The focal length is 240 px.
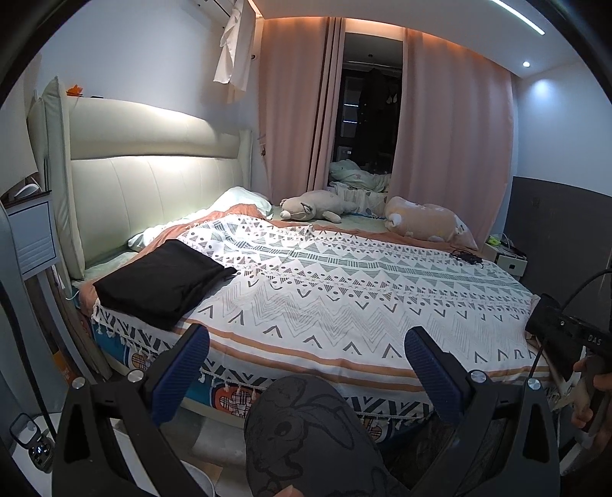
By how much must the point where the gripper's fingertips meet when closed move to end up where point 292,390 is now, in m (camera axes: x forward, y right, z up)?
(0.166, -0.018, -0.151)

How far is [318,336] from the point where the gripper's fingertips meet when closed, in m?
0.34

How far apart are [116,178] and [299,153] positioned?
1.39 m

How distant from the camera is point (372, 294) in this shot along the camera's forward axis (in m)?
0.65

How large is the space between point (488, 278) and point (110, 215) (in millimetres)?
1577

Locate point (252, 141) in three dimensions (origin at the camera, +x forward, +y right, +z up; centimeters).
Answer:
(178.5, -44.0, 99.6)

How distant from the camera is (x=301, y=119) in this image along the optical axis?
162.8cm

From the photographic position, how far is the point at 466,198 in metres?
1.59

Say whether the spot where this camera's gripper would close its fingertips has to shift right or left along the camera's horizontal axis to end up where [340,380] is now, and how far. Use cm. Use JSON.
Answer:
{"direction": "right", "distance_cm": 6.3}

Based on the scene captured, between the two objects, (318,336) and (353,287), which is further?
(353,287)

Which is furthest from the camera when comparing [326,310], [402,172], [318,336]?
[402,172]

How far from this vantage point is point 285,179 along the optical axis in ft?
6.05

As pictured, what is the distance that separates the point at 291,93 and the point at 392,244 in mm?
1435

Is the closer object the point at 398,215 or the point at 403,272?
the point at 403,272

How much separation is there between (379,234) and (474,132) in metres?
1.40

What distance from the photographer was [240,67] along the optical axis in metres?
1.16

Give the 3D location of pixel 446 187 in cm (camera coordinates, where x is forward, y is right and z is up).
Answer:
(162.4, 116.5, 59.2)

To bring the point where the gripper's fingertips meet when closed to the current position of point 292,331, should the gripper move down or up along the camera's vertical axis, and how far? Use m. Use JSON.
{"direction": "down", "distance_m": 0.109}

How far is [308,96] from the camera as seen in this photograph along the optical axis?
154.0cm

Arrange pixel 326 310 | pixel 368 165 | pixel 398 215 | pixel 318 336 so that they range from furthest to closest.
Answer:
1. pixel 368 165
2. pixel 398 215
3. pixel 326 310
4. pixel 318 336

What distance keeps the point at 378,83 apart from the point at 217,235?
210.4cm

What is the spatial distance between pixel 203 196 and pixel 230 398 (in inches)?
46.14

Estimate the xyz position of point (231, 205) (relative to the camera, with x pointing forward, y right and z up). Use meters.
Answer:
(1.403, -0.455, 0.336)

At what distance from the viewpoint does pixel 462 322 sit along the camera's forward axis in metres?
0.52

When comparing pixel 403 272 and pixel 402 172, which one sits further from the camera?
pixel 402 172

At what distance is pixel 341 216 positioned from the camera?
170.5cm

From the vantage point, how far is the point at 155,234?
79.5cm
